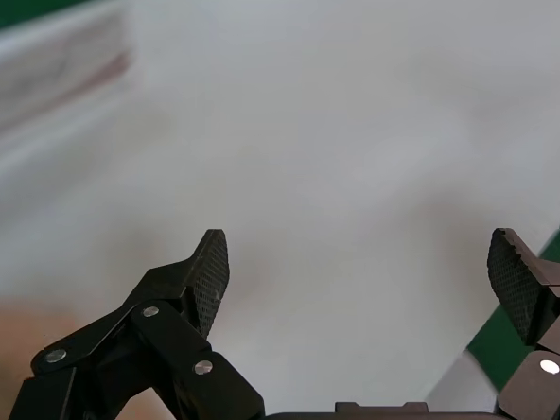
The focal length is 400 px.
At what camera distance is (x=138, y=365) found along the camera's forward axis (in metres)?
0.10

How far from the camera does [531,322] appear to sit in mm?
117

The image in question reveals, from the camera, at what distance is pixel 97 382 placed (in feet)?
0.33

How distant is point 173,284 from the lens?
12.4cm

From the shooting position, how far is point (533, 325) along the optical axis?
11.8cm

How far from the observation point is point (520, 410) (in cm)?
7.0

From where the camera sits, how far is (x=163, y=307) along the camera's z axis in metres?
0.11

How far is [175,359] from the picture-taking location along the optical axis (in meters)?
0.09

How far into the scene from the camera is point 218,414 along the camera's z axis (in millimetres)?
76
